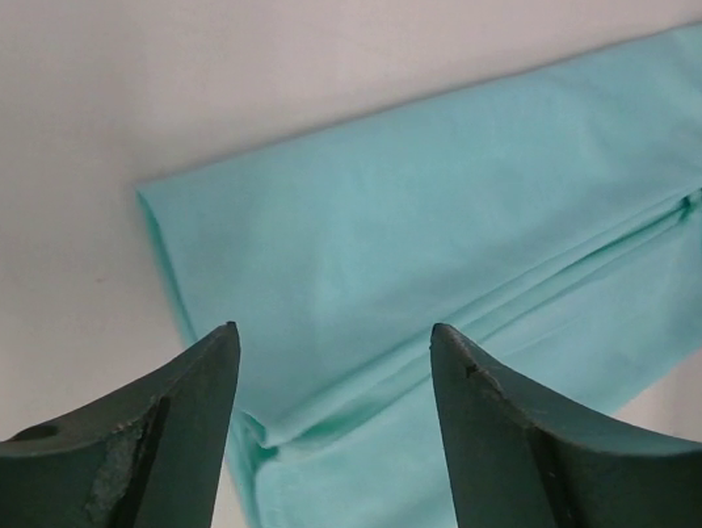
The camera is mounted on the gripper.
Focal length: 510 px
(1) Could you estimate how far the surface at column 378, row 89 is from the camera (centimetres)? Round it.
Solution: 26 centimetres
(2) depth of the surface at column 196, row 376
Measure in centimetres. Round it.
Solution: 11 centimetres
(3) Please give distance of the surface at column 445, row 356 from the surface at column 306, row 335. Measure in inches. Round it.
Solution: 4 inches
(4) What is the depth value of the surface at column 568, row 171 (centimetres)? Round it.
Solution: 32 centimetres
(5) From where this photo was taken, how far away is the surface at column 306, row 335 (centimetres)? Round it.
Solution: 23 centimetres
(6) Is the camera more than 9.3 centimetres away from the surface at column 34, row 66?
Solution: yes
